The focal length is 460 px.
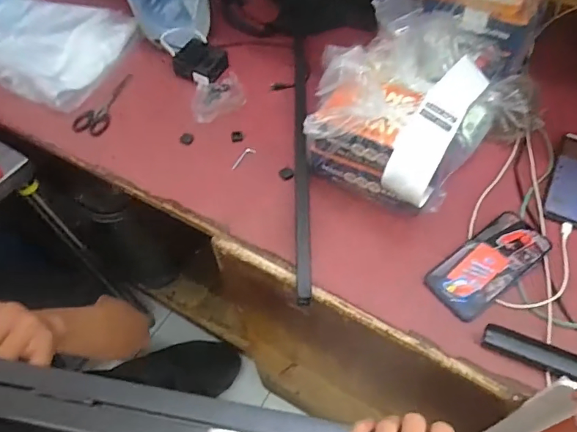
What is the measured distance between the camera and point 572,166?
68.0 cm

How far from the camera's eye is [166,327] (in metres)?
1.327

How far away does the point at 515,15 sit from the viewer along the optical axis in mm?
704

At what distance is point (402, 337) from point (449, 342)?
60mm

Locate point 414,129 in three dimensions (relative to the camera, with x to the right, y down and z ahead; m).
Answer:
(0.161, -0.111, 0.576)

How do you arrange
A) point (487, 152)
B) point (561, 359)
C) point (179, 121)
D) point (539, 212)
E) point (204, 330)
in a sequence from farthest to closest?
point (204, 330) > point (179, 121) > point (487, 152) > point (539, 212) > point (561, 359)

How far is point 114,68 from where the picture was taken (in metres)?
0.864

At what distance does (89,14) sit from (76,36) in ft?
0.247

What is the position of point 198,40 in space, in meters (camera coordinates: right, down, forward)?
(-0.169, -0.331, 0.871)

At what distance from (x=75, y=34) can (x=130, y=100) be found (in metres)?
0.194

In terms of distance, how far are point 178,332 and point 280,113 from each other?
761 mm

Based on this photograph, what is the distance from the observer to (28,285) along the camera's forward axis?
0.901 meters

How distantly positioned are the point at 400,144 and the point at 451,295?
0.203 meters

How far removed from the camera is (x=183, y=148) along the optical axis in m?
0.761

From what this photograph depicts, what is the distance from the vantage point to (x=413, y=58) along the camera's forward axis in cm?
69.4

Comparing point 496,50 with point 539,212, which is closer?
point 539,212

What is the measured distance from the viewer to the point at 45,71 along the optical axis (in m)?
0.821

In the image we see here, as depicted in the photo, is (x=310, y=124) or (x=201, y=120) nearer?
(x=310, y=124)

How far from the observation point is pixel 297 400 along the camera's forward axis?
114.2cm

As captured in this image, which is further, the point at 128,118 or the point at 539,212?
the point at 128,118

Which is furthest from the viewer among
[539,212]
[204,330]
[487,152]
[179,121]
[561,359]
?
[204,330]

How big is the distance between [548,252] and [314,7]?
25.49 inches

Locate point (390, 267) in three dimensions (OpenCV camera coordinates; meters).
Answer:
(0.138, 0.070, 0.611)
